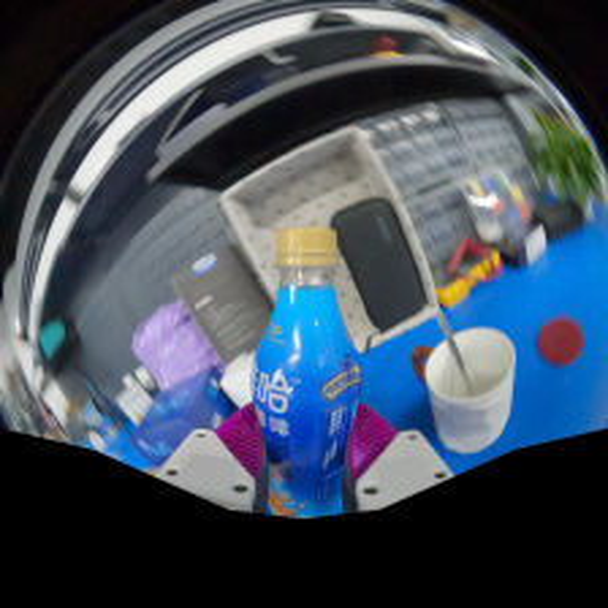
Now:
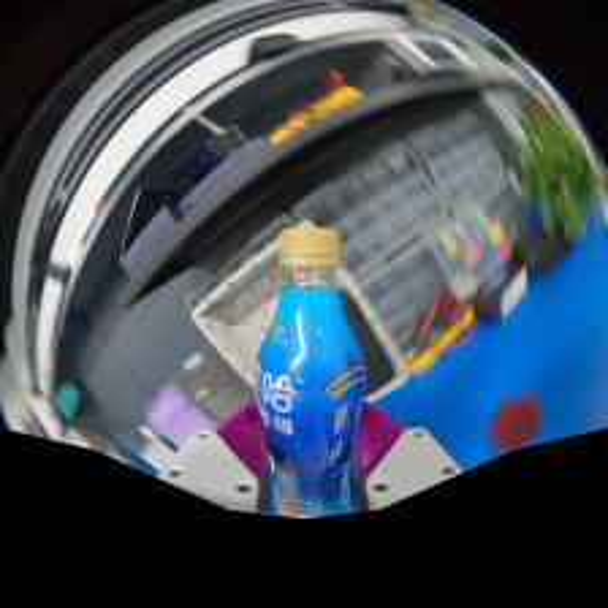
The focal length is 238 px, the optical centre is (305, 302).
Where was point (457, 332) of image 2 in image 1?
[487, 266]
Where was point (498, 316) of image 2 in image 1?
[523, 260]
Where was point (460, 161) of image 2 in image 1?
[484, 132]
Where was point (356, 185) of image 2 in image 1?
[395, 125]
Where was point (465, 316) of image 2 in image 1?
[493, 256]
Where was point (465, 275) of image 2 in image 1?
[492, 220]
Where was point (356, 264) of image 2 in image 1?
hidden
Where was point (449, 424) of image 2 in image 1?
hidden
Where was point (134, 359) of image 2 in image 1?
[133, 291]
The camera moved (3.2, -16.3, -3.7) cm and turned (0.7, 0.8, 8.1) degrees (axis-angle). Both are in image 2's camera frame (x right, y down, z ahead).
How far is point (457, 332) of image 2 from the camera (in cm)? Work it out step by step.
Same point in image 1: (487, 266)
Lens distortion: too large to triangulate
Estimated depth ≈ 39.1 cm
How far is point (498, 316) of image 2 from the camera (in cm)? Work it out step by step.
Same point in image 1: (523, 260)
Lens distortion: too large to triangulate
Estimated depth ≈ 34.3 cm
